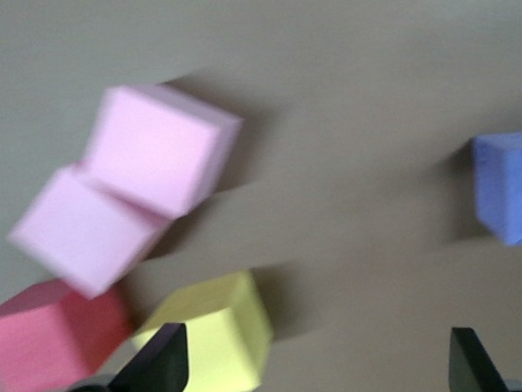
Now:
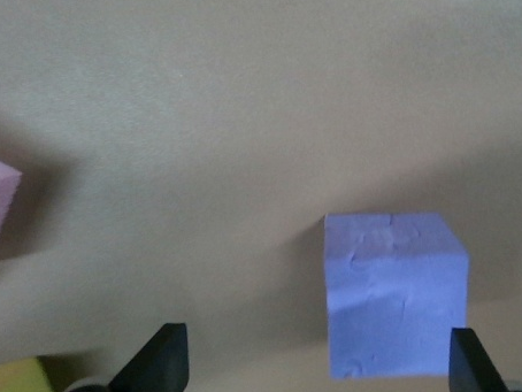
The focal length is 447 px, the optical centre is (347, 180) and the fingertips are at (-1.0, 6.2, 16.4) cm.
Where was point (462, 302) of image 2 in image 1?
out of view
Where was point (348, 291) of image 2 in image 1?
out of view
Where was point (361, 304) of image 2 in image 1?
out of view
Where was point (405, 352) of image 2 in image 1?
out of view
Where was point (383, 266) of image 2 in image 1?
out of view
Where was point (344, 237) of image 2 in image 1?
[503, 143]
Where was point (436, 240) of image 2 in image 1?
out of view
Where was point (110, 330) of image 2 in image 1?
[305, 245]
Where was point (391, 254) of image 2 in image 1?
out of view
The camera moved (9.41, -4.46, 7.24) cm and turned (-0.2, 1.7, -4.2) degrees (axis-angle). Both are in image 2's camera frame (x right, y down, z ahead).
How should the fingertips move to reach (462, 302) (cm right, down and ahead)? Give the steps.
Same point in image 1: out of view, so can't triangulate
Depth ≈ 19.2 cm
Right of the camera = (x - centre x) × depth / focal length = (462 - 347) × 19.2 / 447 = 4.9 cm
Down from the camera = (y - centre y) × depth / focal length = (302 - 180) × 19.2 / 447 = 5.2 cm
Offset = (right, down, depth) - fingertips = (4.9, 5.2, 19.2) - (-1.0, 6.2, 16.4) = (5.9, -1.0, 2.8) cm
Between the fingers? no
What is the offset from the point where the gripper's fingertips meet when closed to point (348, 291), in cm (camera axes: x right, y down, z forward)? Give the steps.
Same point in image 1: out of view, so can't triangulate
Depth ≈ 19.1 cm
Right of the camera = (x - centre x) × depth / focal length = (348 - 347) × 19.1 / 447 = 0.0 cm
Down from the camera = (y - centre y) × depth / focal length = (291 - 180) × 19.1 / 447 = 4.7 cm
Offset = (right, down, depth) - fingertips = (0.0, 4.7, 19.1) - (-1.0, 6.2, 16.4) = (1.0, -1.5, 2.7) cm
Between the fingers? no
